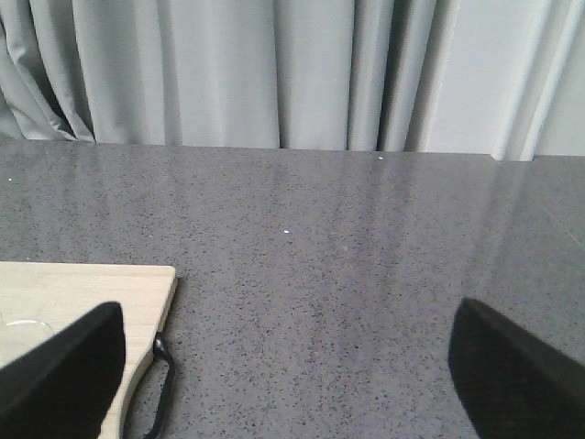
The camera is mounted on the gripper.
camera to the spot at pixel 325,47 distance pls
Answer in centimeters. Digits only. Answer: 65.0
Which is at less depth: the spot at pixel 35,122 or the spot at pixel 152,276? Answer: spot at pixel 152,276
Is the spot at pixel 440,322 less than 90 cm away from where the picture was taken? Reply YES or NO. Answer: YES
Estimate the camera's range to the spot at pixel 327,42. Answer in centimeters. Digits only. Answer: 64.6
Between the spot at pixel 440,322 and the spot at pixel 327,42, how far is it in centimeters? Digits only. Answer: 42.9
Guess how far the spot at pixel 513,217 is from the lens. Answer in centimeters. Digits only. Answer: 57.6
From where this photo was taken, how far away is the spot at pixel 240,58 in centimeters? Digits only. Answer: 65.1
